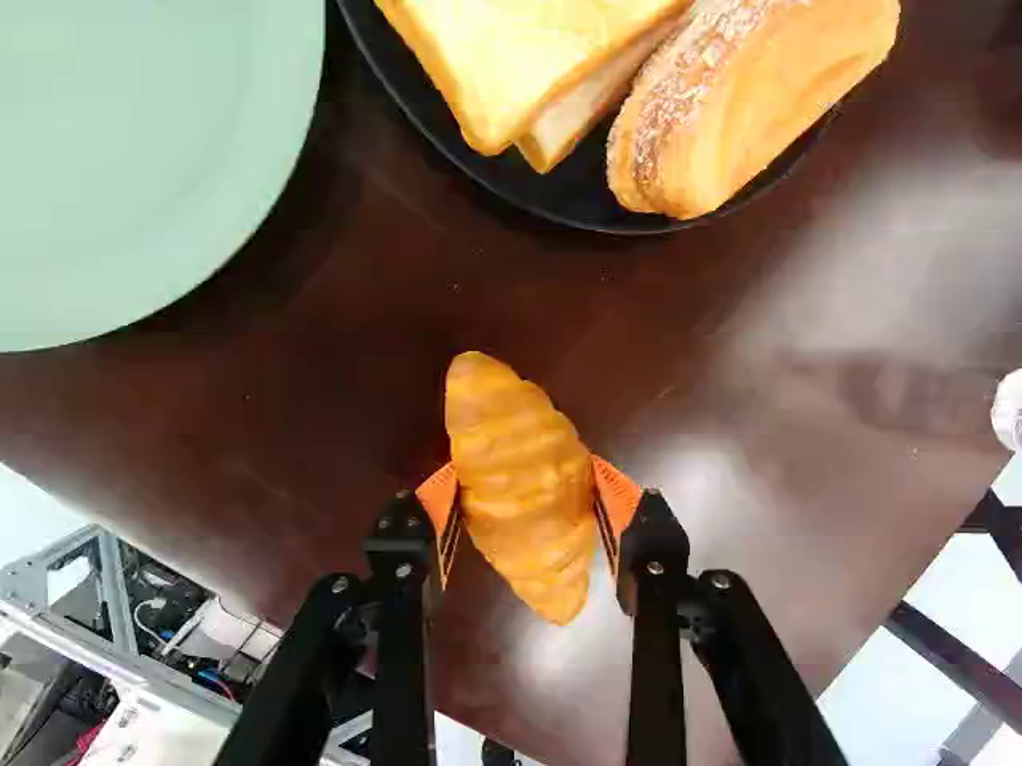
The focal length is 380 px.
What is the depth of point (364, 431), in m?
0.187
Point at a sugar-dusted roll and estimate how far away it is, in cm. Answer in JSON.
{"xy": [751, 71], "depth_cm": 13.2}
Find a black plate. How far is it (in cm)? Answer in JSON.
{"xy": [572, 195], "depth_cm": 17.5}
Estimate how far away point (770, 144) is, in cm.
14.6
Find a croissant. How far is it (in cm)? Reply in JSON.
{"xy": [519, 458], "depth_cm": 16.0}
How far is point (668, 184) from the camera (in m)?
0.145
